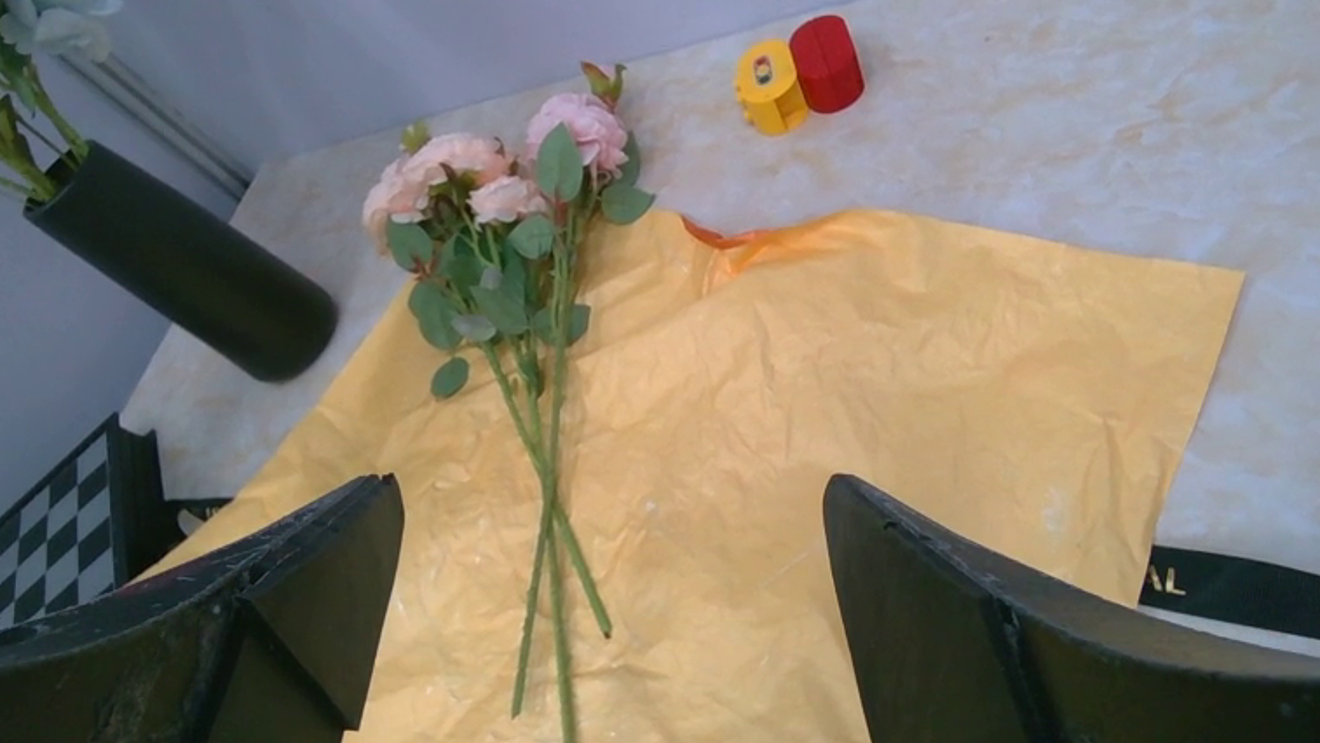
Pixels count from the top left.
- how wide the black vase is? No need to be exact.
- 80 mm.
